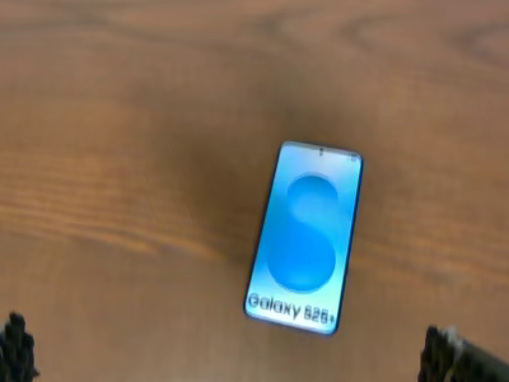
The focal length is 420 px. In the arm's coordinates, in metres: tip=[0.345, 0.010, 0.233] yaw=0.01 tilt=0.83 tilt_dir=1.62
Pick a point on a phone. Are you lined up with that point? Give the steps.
Phone: at (295, 288)
Where the gripper would land, going straight down: (242, 365)
Gap right in the picture ≈ 0.043 m
Gap up in the picture ≈ 0.058 m
Picture right, in the arm's axes = (cos(yaw), sin(yaw)) = (cos(0.01), sin(0.01)) = (1.000, 0.010)
Picture up, in the arm's axes = (-sin(yaw), cos(yaw)) = (-0.010, 1.000)
Move = gap right * picture right + gap up * picture up = 0.043 * (1.000, 0.010) + 0.058 * (-0.010, 1.000) = (0.042, 0.058) m
Goal = tip + move = (0.345, 0.010) + (0.042, 0.058) = (0.387, 0.068) m
Distance to move = sqrt(0.042^2 + 0.058^2) = 0.072 m
Lined up (within 0.02 m)? 0.072 >= 0.02, so no
